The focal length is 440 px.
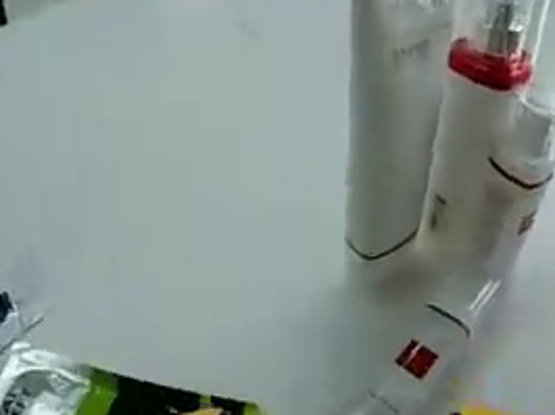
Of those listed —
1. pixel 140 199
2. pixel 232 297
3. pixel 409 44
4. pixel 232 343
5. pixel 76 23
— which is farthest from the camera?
pixel 76 23

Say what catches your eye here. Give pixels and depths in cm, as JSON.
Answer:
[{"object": "smaller bottle", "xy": [512, 182], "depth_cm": 18.8}, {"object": "pump bottle", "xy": [472, 136], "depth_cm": 20.0}, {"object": "tube", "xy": [393, 94], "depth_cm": 16.0}, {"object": "small bottle", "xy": [407, 372], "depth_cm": 17.8}, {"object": "table", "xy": [145, 124], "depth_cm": 40.4}]

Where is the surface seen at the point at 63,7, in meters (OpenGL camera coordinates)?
(-0.491, 0.442, -0.832)

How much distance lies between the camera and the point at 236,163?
1.130 feet

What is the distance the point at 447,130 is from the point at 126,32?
57.1 cm

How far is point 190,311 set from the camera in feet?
0.81

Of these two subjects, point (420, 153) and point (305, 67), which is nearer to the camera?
point (420, 153)

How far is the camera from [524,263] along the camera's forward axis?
24.8 cm

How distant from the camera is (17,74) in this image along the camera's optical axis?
560mm

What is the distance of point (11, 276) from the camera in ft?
0.90

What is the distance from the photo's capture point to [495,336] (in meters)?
0.21

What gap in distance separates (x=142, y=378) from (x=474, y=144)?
0.691ft

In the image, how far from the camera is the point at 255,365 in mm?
218

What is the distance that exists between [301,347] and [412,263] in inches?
3.41

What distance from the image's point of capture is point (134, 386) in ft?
0.69

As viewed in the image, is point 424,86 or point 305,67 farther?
point 305,67

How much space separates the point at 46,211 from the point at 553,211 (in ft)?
1.29

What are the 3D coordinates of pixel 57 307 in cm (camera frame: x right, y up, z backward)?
(-14.3, -6.3, -25.4)
